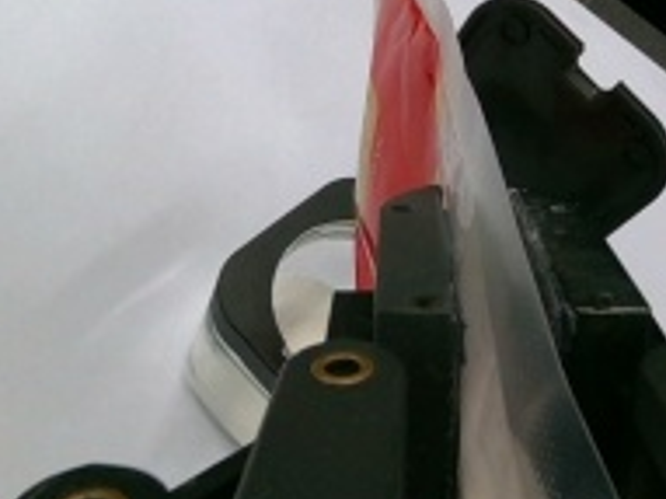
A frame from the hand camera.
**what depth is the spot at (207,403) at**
11 inches.

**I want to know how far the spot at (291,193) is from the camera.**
13 inches.

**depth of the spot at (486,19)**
8 inches.

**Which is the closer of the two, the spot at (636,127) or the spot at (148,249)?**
The spot at (636,127).

